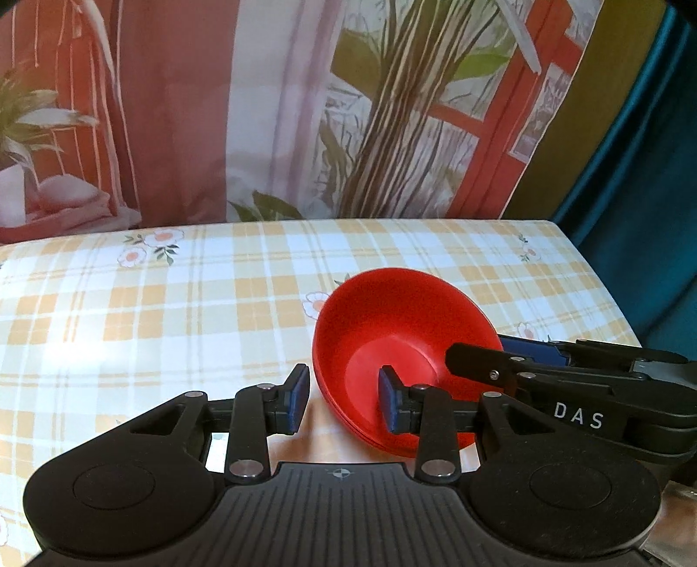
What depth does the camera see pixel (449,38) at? About 22.2 cm.
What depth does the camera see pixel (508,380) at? About 13.9 cm.
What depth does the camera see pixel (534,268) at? About 33.1 cm.
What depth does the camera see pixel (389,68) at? About 24.9 cm.
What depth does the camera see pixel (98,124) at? About 22.0 cm.
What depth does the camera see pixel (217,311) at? About 21.9 cm.
